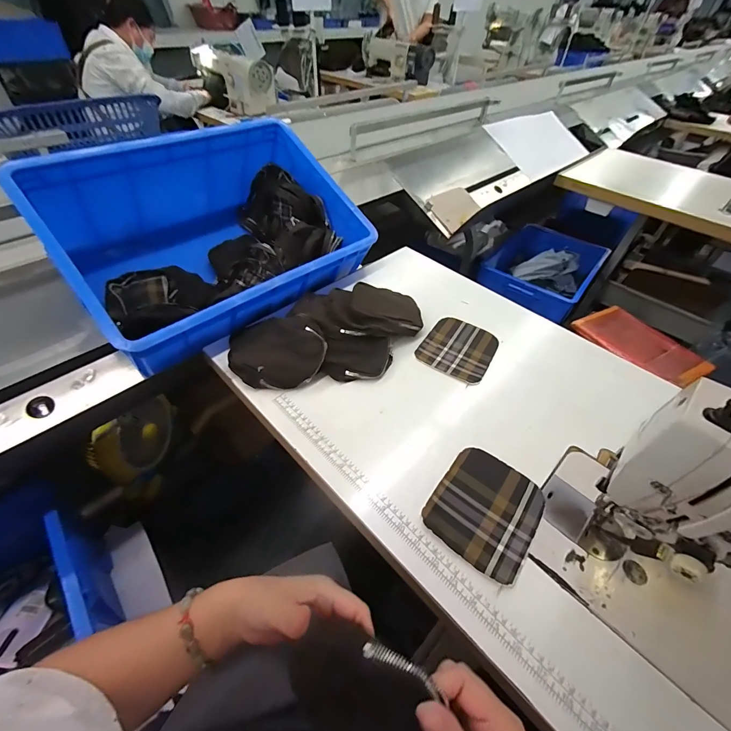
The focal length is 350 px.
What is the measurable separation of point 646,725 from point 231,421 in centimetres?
90.7

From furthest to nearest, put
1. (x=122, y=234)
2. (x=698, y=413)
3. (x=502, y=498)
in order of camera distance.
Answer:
(x=122, y=234)
(x=502, y=498)
(x=698, y=413)

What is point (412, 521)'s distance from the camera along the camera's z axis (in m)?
0.41

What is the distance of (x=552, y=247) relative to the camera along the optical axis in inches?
57.32

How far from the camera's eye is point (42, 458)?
1.856 feet

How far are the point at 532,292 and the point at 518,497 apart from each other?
3.252ft

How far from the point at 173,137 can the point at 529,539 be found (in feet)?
2.88

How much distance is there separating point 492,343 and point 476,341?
2.9 cm

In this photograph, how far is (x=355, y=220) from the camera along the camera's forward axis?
0.71 m

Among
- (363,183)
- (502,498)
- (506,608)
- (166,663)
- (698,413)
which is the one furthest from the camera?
(363,183)

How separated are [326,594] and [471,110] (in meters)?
1.65

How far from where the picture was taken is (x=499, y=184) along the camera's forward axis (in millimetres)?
1306

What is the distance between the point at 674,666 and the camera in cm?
33.2

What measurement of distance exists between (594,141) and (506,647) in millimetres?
2143

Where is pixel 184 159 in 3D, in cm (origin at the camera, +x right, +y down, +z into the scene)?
(-36.2, -41.0, 68.8)

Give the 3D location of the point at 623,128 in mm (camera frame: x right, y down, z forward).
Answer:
(1360, -1249, 1903)

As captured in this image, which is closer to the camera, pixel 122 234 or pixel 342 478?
pixel 342 478

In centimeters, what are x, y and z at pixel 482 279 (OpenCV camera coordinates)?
(41.5, -30.5, 126.4)

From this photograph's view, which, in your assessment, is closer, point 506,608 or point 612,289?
point 506,608

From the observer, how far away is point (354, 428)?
499 mm

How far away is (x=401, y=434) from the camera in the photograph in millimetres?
497

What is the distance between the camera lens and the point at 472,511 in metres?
0.43

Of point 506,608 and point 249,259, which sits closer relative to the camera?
point 506,608
